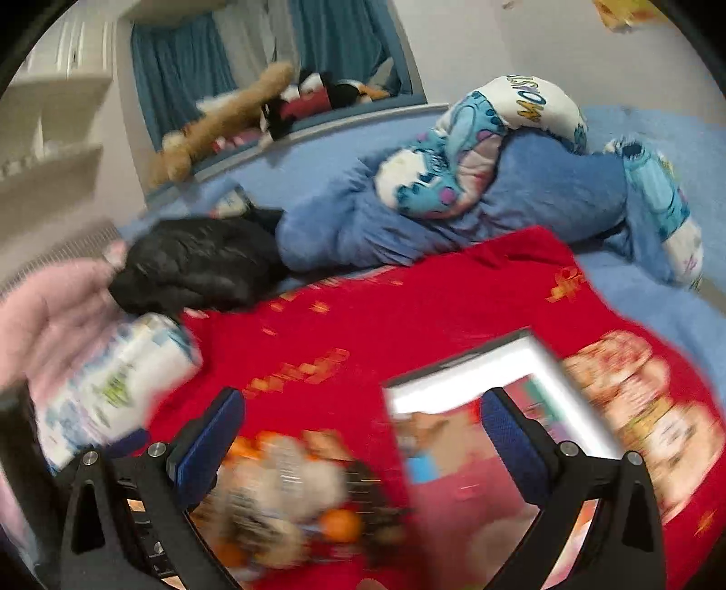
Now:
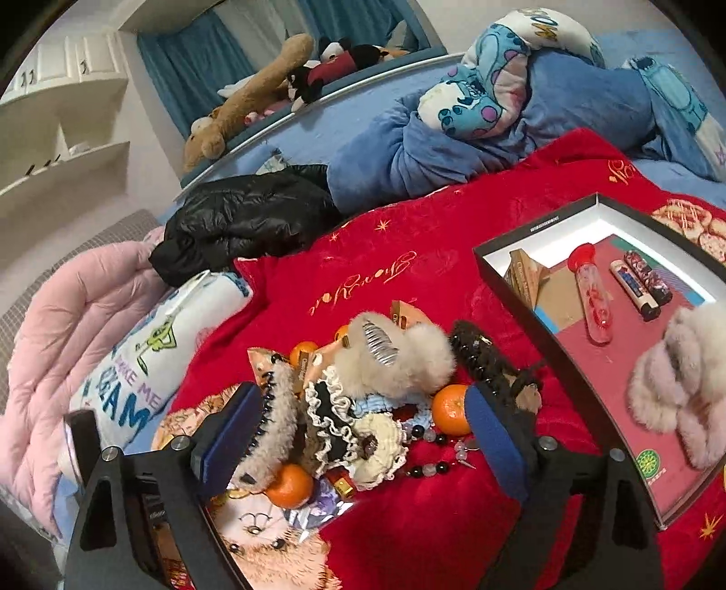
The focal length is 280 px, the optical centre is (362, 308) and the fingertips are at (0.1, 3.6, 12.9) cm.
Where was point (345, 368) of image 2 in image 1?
[264, 489]
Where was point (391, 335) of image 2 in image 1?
[300, 468]
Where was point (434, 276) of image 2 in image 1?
[353, 388]
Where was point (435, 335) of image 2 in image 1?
[333, 474]
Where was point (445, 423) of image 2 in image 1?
[333, 536]
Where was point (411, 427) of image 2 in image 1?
[310, 533]
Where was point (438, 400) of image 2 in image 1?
[331, 517]
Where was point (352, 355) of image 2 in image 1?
[270, 479]
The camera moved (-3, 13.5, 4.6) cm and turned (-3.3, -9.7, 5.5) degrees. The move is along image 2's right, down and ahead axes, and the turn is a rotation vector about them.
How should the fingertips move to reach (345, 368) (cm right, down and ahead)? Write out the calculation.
Same point in image 1: (264, 489)
Lens distortion: too large to triangulate
Depth by eye ~ 20.9 cm
Right of the camera = (x - centre x) * depth / focal length = (345 - 362) * 20.9 / 280 = -1.3 cm
Down from the camera = (y - centre y) * depth / focal length = (368 - 308) * 20.9 / 280 = 4.5 cm
From the fingertips = (right, down, depth) - fingertips = (-1.3, 4.5, 20.9) - (0.1, 3.6, 12.9) = (-1.4, 0.9, 8.0) cm
If I closed now, would that point be between the fingertips? no
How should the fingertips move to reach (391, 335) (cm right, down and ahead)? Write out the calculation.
Same point in image 1: (300, 468)
Lens distortion: too large to triangulate
Depth by eye ~ 22.4 cm
Right of the camera = (x - centre x) * depth / focal length = (391 - 362) * 22.4 / 280 = 2.3 cm
Down from the camera = (y - centre y) * depth / focal length = (335 - 308) * 22.4 / 280 = 2.2 cm
From the fingertips = (right, down, depth) - fingertips = (2.3, 2.2, 22.4) - (0.1, 3.6, 12.9) = (2.2, -1.4, 9.5) cm
If I closed now, would that point be between the fingertips? no
